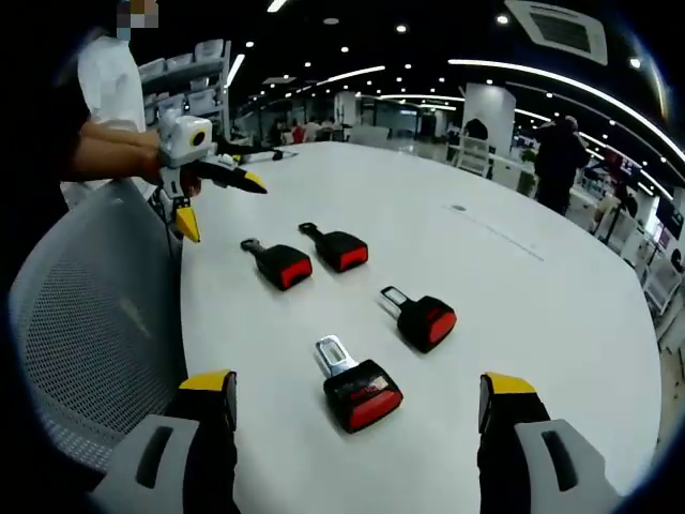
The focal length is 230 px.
The distance between the camera and the spot at pixel 358,243 comes out to 31 cm.
In this image, the depth of the spot at pixel 228,236 is roughly 37 cm.
Judging by eye, the spot at pixel 224,271 is 30 cm from the camera.
Given the spot at pixel 432,429 and the spot at pixel 438,201, the farther one from the lens is the spot at pixel 438,201.
The distance of the spot at pixel 432,429 from the spot at pixel 358,243 is about 24 cm.
In camera coordinates, the spot at pixel 244,436 has a depth of 13 cm.
